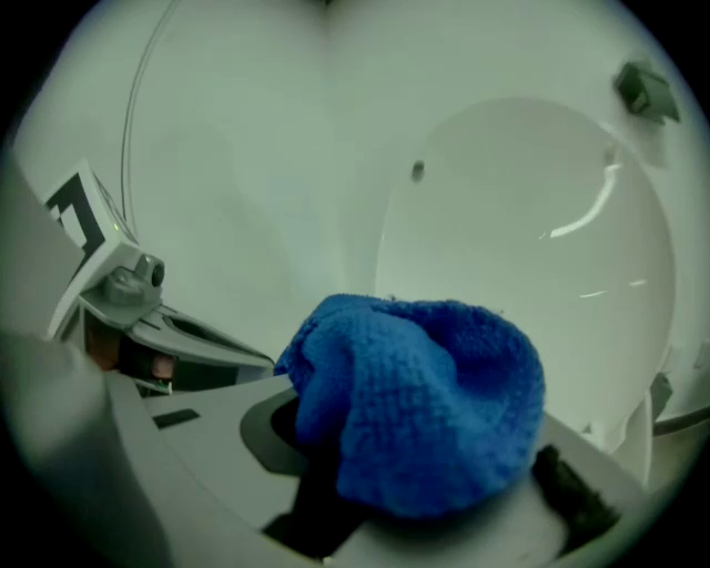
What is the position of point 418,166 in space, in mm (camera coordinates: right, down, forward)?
(77, -145, 180)

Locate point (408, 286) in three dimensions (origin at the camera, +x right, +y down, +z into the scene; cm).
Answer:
(6.1, 0.6, 19.7)

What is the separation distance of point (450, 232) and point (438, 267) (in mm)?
43

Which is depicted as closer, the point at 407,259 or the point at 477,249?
the point at 477,249

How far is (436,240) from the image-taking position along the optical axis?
0.180m

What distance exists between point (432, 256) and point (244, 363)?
200 mm

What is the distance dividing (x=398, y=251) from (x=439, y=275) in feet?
0.187

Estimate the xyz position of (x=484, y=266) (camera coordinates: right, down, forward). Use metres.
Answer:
(0.132, -0.016, 0.150)

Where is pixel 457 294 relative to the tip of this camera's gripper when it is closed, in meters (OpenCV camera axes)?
(0.114, -0.040, 0.058)

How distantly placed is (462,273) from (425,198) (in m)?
0.100

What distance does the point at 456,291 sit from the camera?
165 mm

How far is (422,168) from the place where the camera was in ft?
0.586

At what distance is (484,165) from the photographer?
0.459ft

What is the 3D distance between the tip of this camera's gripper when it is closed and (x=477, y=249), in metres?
0.168

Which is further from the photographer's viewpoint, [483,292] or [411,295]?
[411,295]

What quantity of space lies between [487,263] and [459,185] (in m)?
0.094

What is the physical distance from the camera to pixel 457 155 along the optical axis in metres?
0.154

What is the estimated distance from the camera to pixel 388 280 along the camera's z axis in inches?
8.25

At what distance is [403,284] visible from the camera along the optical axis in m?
0.200

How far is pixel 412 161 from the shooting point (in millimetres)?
183

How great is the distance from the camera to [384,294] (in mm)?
212

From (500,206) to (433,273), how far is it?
0.106 meters
